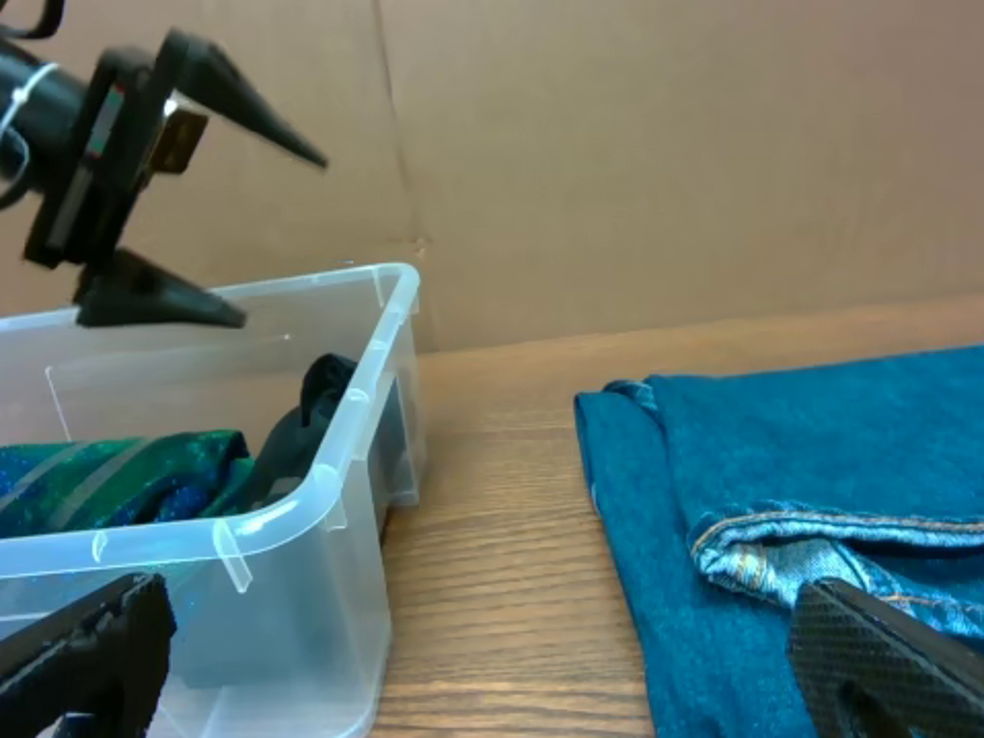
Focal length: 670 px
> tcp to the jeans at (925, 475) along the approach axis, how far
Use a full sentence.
The gripper's remaining advance to be level with the jeans at (925, 475) is 7.6 inches.
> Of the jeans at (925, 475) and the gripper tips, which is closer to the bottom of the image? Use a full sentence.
The gripper tips are nearer the bottom of the image than the jeans at (925, 475).
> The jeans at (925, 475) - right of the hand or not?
Yep
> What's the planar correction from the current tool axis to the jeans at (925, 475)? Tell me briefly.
Move 8.3 inches to the right and 4.1 inches down.
